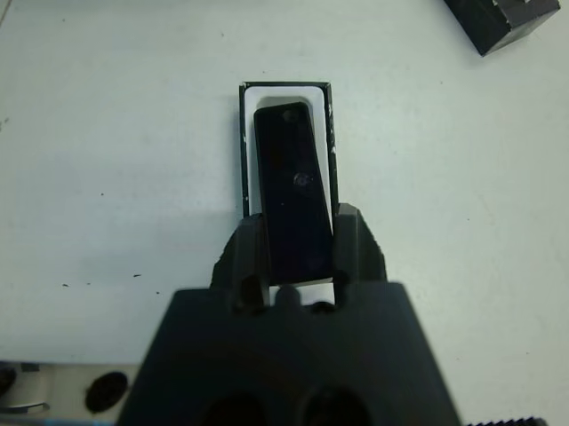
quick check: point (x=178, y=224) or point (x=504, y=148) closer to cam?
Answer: point (x=178, y=224)
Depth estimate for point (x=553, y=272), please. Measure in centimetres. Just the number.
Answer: 16.7
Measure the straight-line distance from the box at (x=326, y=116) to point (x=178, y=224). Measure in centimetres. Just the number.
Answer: 9.9
